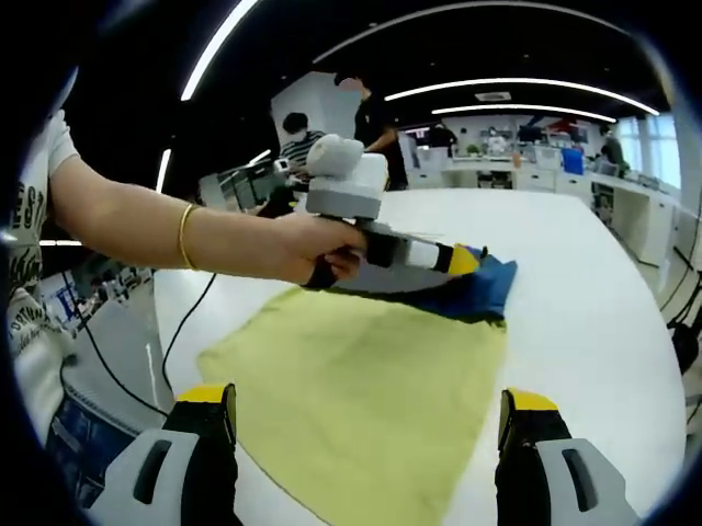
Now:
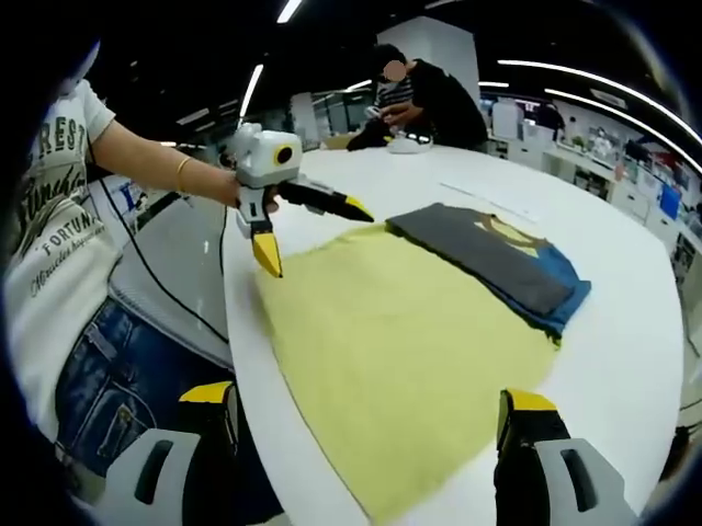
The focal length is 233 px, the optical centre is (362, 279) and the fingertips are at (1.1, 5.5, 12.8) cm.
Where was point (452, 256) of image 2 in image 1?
[374, 291]
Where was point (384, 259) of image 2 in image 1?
[311, 313]
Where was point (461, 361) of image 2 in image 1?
[411, 380]
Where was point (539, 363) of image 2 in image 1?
[489, 351]
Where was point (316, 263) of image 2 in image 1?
[247, 338]
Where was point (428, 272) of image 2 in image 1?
[354, 312]
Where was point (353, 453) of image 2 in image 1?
[339, 501]
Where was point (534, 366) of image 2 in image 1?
[486, 355]
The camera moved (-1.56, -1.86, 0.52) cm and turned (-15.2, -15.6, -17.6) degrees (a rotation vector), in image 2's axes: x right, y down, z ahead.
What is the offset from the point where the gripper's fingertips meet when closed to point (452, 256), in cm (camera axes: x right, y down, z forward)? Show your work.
Same point in image 1: (374, 291)
Lens distortion: too large to triangulate
Depth ≈ 31.1 cm
Right of the camera ≈ 12.7 cm
Down from the camera ≈ -3.1 cm
From the fingertips = (right, down, depth) − fingertips = (12.7, -3.1, 31.1) − (1.1, 5.5, 12.8) = (11.6, -8.6, 18.3) cm
Would closing now pinch that exact spot? no
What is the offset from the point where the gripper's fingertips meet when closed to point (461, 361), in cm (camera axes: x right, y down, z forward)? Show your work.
Same point in image 1: (411, 380)
Lens distortion: large, but it mostly cancels out here
Without the rotation = (411, 380) rotated by (15.2, 15.6, 17.6) degrees = (450, 338)
Parallax in y = 338 − 361 = -23 px
Pixels from centre = 338 − 279 = 59 px
Depth = (focal length × move down − pixels from centre × move ahead) / parallax = (233 × (-1.86) − 59 × 0.52) / (-23) = (-433.38 − 30.68) / (-23) = -464.06 / (-23) = 20.2 cm
Right of the camera ≈ 9.5 cm
Down from the camera ≈ 8.0 cm
From the fingertips = (right, down, depth) − fingertips = (9.5, 8.0, 20.2) − (1.1, 5.5, 12.8) = (8.4, 2.5, 7.4) cm
Would closing now pinch that exact spot? no
